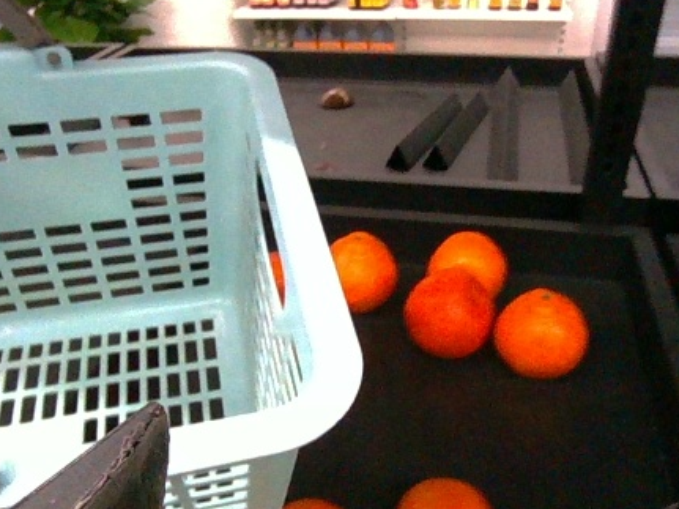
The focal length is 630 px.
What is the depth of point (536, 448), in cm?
56.7
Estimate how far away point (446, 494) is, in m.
0.477
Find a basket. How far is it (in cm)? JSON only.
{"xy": [295, 314], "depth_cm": 25.5}
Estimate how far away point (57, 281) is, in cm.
45.0
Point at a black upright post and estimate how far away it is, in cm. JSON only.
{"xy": [626, 60], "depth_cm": 71.1}
